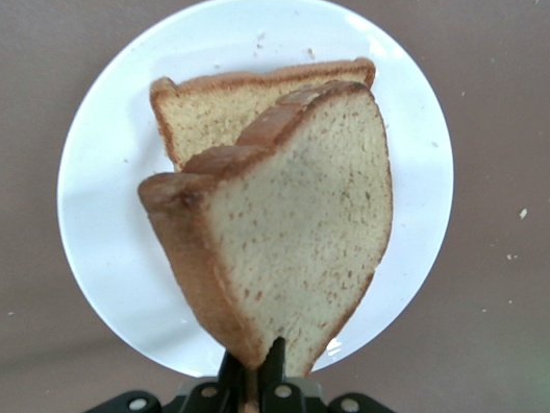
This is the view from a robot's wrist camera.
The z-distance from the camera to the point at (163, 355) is 9.8 inches.
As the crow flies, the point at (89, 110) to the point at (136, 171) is 1.6 inches.
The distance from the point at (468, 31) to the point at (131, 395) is 11.1 inches.
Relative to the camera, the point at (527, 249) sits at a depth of 12.8 inches.
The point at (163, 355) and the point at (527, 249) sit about 11.6 inches from each other.
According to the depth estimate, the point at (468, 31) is 10.4 inches from the camera.
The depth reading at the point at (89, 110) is 7.7 inches.
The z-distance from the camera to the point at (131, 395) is 4.4 inches.
